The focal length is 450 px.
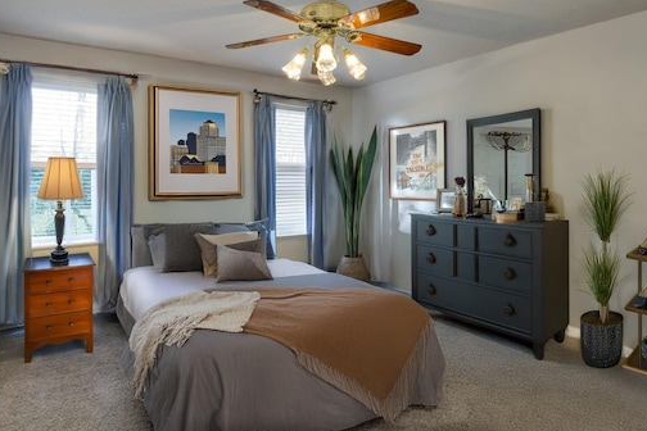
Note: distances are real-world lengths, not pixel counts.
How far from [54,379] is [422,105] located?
4.12 metres

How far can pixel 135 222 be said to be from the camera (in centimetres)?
428

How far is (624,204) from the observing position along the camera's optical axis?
3.37 metres

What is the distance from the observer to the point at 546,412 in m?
2.55

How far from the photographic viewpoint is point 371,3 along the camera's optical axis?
306cm

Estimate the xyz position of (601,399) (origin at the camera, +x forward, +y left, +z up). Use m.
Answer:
(2.70, -1.65, -1.10)

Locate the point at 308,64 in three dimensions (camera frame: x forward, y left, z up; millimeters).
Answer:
(4424, 145, 1450)

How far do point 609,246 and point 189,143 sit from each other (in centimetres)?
377

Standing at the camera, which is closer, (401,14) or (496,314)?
(401,14)

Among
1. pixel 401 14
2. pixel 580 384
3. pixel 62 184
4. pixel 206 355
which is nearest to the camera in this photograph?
pixel 206 355

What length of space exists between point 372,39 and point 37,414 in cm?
284

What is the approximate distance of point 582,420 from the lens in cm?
246

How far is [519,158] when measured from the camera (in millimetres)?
3978

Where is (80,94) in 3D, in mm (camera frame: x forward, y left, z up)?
(4051, 2179, 1083)

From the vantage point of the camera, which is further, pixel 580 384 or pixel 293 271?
pixel 293 271

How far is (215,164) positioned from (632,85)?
3599 mm

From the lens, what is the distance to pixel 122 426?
236 cm

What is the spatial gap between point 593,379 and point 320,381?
1.98m

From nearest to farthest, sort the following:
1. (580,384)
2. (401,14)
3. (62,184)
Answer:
1. (401,14)
2. (580,384)
3. (62,184)

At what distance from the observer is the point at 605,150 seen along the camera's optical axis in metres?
3.48

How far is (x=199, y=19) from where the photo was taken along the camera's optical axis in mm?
3368

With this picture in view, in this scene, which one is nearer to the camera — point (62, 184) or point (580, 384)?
point (580, 384)

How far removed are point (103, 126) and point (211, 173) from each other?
1073mm
